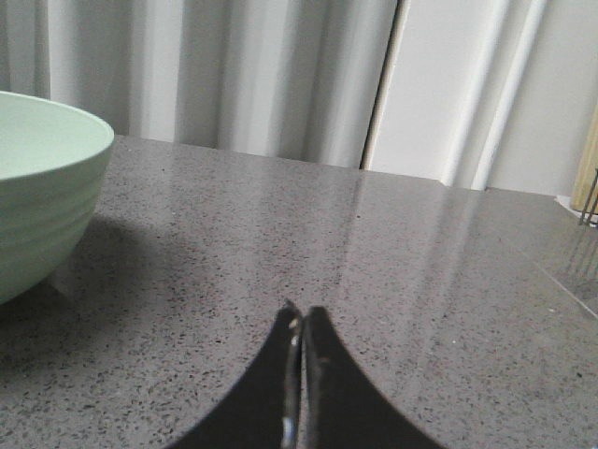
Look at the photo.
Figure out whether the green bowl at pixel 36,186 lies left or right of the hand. My answer: left.
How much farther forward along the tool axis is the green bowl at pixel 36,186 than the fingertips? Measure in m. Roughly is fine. I'd say 0.09 meters.
